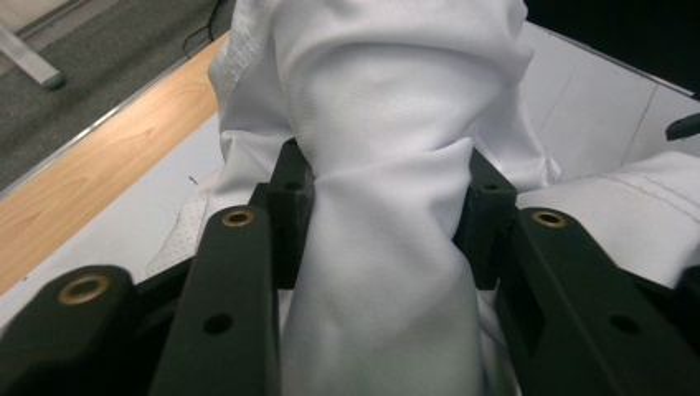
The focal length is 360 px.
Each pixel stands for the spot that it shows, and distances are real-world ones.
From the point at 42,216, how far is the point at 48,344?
15.62 inches

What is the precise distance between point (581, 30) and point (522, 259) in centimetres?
59.9

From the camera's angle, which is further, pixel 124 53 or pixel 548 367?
pixel 124 53

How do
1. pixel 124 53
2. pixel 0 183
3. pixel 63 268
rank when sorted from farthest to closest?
pixel 124 53, pixel 0 183, pixel 63 268

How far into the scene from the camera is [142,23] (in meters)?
1.448

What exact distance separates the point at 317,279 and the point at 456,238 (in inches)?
1.44

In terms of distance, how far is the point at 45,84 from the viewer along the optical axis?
1.225 meters

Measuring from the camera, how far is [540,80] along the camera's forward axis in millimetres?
445

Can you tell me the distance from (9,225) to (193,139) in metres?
0.190

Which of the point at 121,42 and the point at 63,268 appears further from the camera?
the point at 121,42

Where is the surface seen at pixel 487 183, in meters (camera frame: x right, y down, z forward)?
(0.033, -0.003, 0.086)

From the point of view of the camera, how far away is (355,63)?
0.294ft

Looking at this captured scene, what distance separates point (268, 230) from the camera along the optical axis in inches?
2.98

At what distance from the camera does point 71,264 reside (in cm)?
31.5

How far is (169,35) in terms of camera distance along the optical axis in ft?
4.679

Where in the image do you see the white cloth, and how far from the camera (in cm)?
(383,216), 8.2 cm

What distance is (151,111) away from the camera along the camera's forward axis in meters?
0.421

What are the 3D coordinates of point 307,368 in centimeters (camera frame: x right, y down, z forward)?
(-1.0, 4.0, 8.3)
